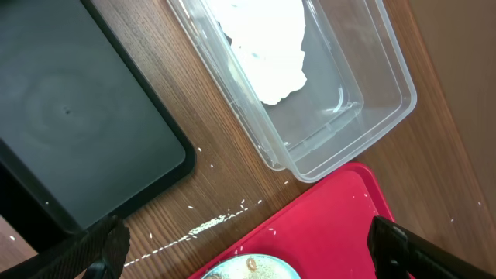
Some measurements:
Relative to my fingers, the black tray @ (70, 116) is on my left.
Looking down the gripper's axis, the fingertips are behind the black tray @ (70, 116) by 19.7 centimeters.
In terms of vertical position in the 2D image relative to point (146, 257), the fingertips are further up.
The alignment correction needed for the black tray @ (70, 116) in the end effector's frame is 20.3 centimeters left and 2.9 centimeters down.
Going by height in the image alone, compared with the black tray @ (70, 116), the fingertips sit lower.
